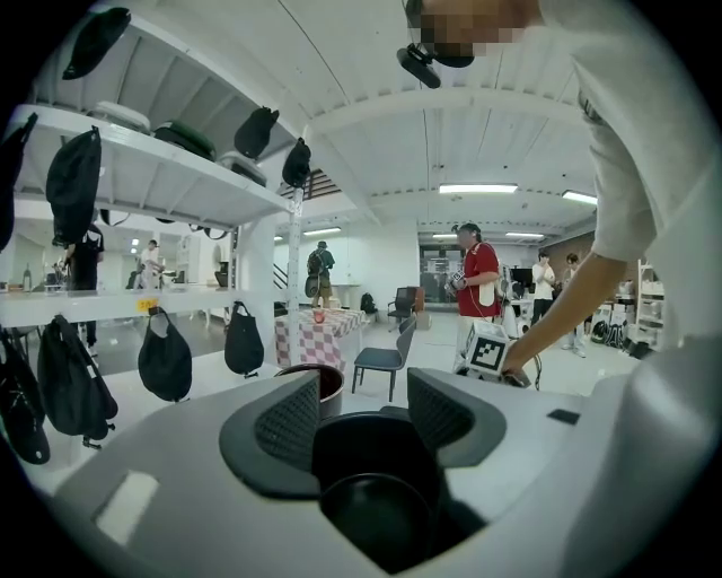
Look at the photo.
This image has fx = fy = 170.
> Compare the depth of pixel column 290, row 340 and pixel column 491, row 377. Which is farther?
Pixel column 290, row 340.
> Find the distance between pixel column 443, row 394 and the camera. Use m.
0.07 meters.
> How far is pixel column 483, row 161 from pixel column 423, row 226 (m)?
2.80 meters.
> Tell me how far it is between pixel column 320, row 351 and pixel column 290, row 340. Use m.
0.42 meters.
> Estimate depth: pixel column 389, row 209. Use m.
3.93 meters.
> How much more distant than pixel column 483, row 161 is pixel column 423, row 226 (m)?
2.80 meters.
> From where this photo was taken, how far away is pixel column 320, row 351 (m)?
1.15 meters.
